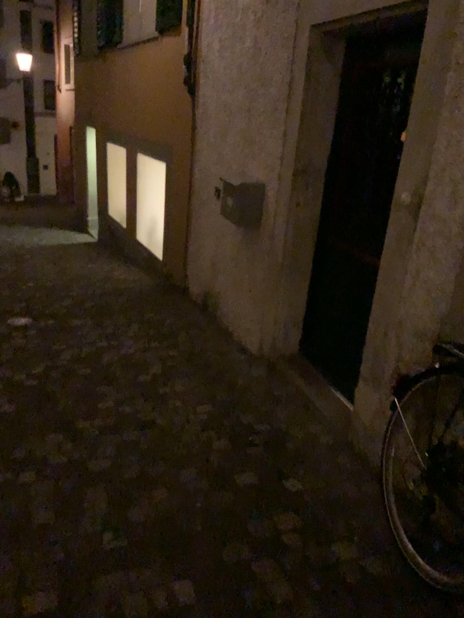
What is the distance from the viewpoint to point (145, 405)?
2785mm

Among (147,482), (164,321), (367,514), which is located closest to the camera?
(367,514)

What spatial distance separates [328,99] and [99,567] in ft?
7.99

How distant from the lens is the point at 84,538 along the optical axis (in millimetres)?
1771

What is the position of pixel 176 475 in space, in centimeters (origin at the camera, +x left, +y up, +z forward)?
(23, -73, 216)

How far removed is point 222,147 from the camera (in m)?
4.07

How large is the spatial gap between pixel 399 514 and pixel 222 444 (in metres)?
0.88

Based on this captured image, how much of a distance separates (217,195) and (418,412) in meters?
2.08

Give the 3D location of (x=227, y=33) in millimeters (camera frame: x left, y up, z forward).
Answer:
(30, 2081, 3994)

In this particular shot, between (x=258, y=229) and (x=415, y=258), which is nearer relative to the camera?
(x=415, y=258)

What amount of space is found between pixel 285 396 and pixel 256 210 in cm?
116

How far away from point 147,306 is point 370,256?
8.63 ft

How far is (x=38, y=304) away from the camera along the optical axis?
464cm

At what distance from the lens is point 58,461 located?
88.0 inches

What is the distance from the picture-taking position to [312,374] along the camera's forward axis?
10.4ft

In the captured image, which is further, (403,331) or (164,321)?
(164,321)

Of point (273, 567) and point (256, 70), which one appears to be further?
point (256, 70)

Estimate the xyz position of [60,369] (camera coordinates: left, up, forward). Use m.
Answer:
(1.06, -0.42, 3.21)

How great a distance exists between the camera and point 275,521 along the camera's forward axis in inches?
74.5

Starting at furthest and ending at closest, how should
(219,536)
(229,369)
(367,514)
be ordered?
1. (229,369)
2. (367,514)
3. (219,536)

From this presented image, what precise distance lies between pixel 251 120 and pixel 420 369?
220 centimetres

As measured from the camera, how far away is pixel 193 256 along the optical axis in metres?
4.95

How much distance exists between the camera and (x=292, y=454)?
237 cm
